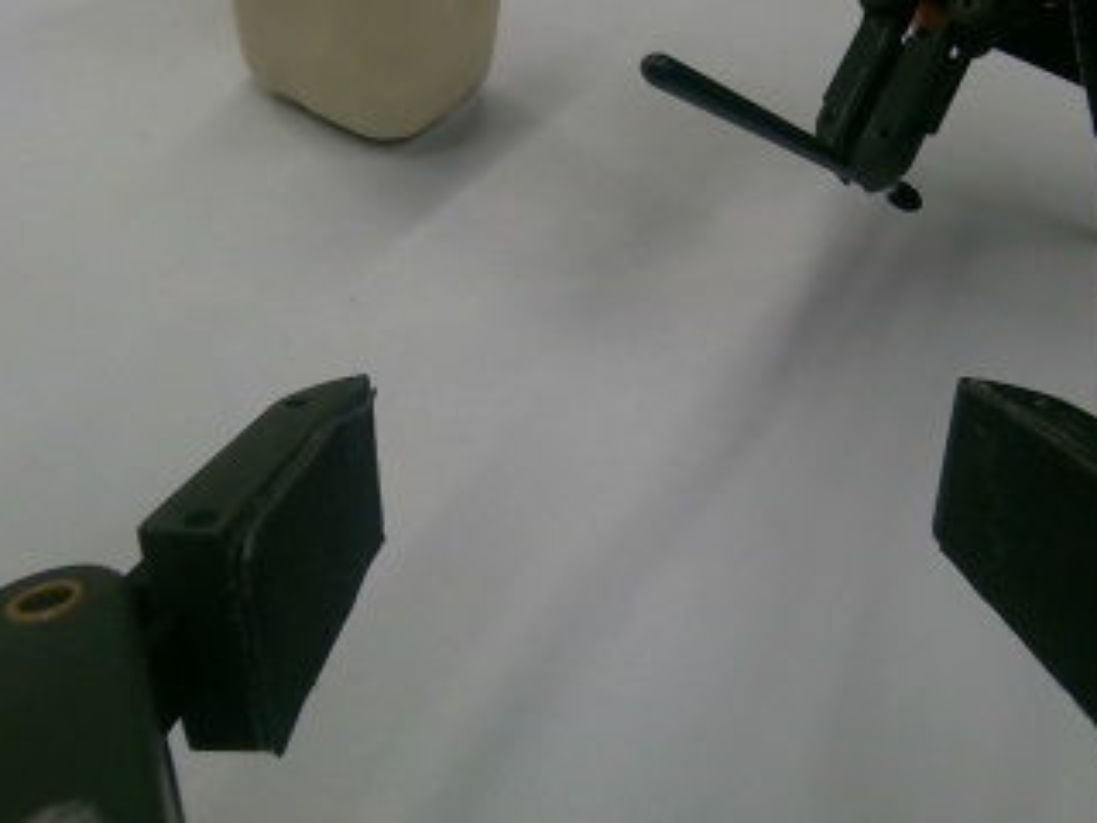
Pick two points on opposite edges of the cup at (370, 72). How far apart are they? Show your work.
Actual size ≈ 9.1 cm
Endpoints: (251, 72), (488, 72)
Size in the image = 488 - 251 = 237 px
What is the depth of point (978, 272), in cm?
32.3
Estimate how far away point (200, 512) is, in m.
0.07
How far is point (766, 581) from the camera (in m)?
0.21
